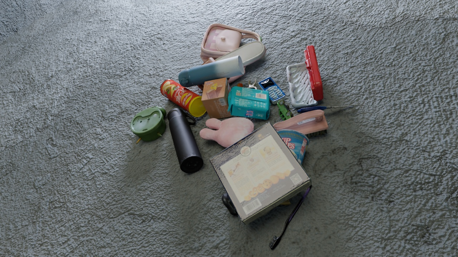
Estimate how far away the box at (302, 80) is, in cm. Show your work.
Opposite edges: (306, 46), (316, 104)
Physical size parallel to the image plane ≈ 18.5 cm
Size in pixels = sqrt((316 - 306)^2 + (104 - 46)^2) = 59 px
Focal length ≈ 330 px
Depth = focal length * physical size / size in pixels = 330 * 18.5 / 59 = 103.5 cm
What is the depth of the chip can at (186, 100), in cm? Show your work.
Opposite edges: (162, 82), (205, 112)
Physical size parallel to the image plane ≈ 18.3 cm
Size in pixels = sqrt((205 - 162)^2 + (112 - 82)^2) = 52 px
Depth = focal length * physical size / size in pixels = 330 * 18.3 / 52 = 116.1 cm
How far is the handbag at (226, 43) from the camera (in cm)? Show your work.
Opposite edges: (200, 58), (259, 35)
Physical size parallel to the image plane ≈ 24.9 cm
Size in pixels = sqrt((259 - 200)^2 + (58 - 35)^2) = 63 px
Depth = focal length * physical size / size in pixels = 330 * 24.9 / 63 = 130.4 cm
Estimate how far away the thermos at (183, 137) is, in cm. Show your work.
Opposite edges: (172, 109), (194, 172)
Physical size parallel to the image plane ≈ 20.9 cm
Size in pixels = sqrt((194 - 172)^2 + (172 - 109)^2) = 67 px
Depth = focal length * physical size / size in pixels = 330 * 20.9 / 67 = 102.9 cm
